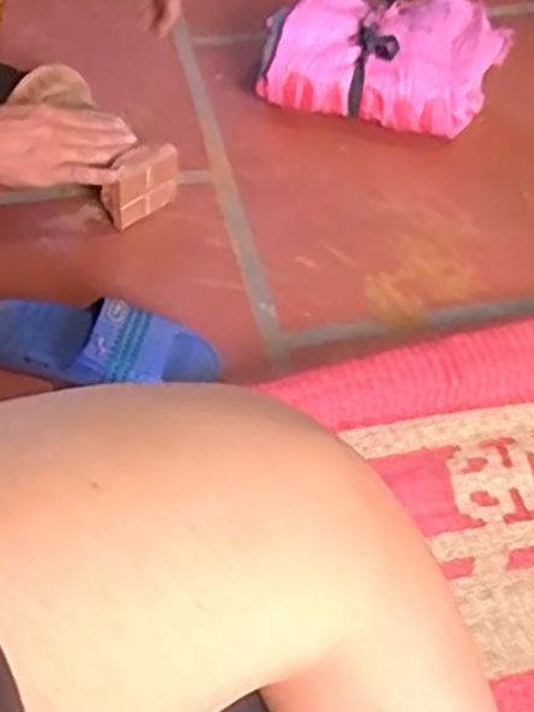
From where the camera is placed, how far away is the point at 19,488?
167mm

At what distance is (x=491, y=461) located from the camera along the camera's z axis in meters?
0.709

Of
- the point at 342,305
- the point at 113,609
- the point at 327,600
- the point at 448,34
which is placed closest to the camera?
the point at 113,609

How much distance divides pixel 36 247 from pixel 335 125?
14.08 inches

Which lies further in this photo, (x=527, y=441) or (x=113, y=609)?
(x=527, y=441)

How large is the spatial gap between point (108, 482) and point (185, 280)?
2.250 ft

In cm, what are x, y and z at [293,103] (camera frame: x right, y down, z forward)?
(2.8, -27.2, 98.3)

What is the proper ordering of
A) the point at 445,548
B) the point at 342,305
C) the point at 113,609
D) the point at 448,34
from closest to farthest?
1. the point at 113,609
2. the point at 445,548
3. the point at 342,305
4. the point at 448,34

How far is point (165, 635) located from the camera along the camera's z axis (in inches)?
6.76

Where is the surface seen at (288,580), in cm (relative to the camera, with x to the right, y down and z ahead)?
(0.5, 5.3, 19.8)

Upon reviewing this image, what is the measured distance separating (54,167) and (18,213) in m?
0.095

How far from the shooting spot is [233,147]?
981 millimetres

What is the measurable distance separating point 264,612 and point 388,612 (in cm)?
5.0

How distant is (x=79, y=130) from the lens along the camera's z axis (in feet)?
2.754

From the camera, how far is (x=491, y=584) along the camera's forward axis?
2.105ft

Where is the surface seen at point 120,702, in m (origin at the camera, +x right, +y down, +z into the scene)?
(-0.029, 0.068, 0.162)

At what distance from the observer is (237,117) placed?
1.009 m

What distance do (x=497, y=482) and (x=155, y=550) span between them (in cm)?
56.5

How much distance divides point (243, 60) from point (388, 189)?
258 millimetres

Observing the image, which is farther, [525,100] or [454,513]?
[525,100]

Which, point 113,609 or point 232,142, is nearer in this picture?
point 113,609

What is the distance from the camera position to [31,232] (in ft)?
2.893

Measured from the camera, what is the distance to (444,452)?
712 mm
